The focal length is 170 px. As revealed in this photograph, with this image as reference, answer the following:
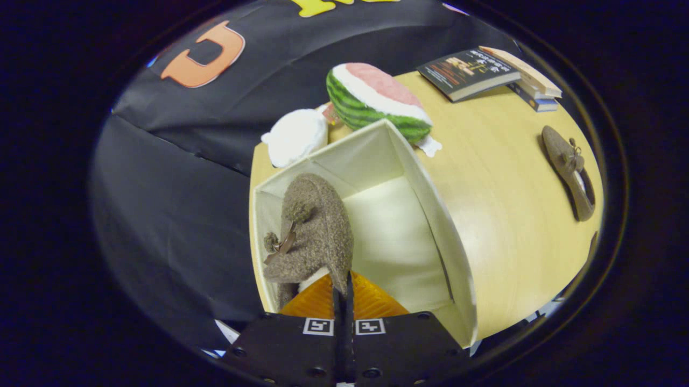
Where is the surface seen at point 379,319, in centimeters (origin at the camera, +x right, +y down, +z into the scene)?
(1.5, 7.0, 6.4)

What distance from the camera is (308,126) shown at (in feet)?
1.028

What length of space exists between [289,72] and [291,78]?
0.026 metres

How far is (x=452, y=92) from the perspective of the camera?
0.262 m

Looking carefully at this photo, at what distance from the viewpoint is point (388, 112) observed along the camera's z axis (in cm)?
23.2

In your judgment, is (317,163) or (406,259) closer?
(317,163)

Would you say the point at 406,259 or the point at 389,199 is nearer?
the point at 406,259

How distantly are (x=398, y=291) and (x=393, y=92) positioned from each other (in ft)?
1.172

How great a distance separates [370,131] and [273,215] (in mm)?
162

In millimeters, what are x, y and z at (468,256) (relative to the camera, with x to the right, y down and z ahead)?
(181, 106, 203)

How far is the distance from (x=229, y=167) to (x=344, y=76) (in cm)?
74.1

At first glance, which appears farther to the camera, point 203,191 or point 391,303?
point 203,191

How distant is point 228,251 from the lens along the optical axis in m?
0.583

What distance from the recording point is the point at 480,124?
0.258m

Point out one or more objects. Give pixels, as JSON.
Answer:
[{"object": "table", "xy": [500, 177]}, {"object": "brown fuzzy shoe", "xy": [309, 231]}, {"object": "open cream storage box", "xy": [425, 188]}]

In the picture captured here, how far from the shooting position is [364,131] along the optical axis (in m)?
0.162

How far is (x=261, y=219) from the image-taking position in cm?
18.7

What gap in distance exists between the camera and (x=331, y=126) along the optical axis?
407 millimetres
